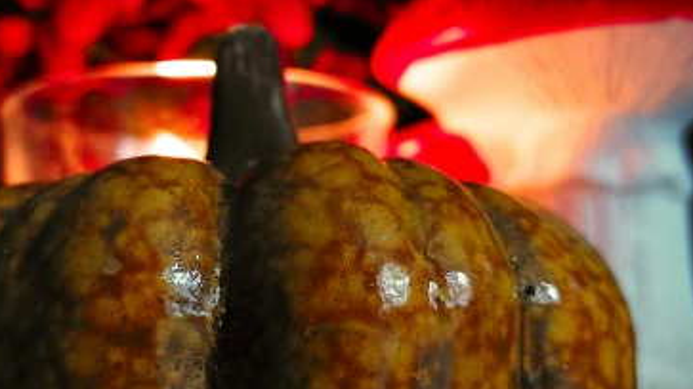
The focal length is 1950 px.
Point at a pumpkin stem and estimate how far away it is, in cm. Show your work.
Location: (249, 103)
Endpoints: (239, 178), (252, 27)
Size in pixels = sqrt((252 - 239)^2 + (178 - 27)^2) = 152 px
Physical size: about 2.3 cm
Depth = focal length * physical size / size in pixels = 1950 * 2.3 / 152 = 29.5 cm
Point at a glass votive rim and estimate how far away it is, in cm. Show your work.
Location: (203, 69)
Endpoints: (8, 92), (394, 107)
Size in pixels = sqrt((394 - 8)^2 + (107 - 92)^2) = 386 px
Physical size: about 7.1 cm
Depth = focal length * physical size / size in pixels = 1950 * 7.1 / 386 = 35.9 cm
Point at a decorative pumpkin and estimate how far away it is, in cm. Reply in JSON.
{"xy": [260, 384], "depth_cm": 25.3}
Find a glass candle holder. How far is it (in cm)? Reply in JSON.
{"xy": [159, 115], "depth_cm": 36.0}
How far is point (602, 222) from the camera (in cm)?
40.1
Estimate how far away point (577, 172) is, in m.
0.401
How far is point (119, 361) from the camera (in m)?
0.252
